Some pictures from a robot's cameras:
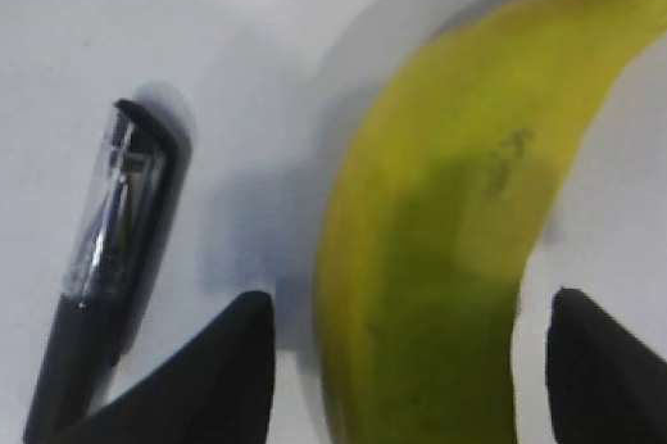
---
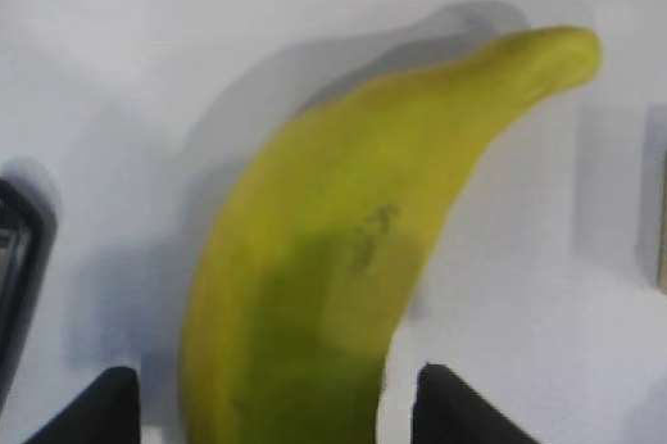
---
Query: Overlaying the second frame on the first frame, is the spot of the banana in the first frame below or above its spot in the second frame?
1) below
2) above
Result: 2
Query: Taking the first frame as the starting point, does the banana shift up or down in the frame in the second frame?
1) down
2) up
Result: 1
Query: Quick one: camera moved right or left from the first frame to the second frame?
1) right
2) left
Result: 1
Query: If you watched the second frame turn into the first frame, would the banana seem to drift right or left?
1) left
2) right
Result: 2
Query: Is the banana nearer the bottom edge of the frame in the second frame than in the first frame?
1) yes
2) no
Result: 1
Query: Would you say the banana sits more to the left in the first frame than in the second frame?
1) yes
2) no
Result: 2
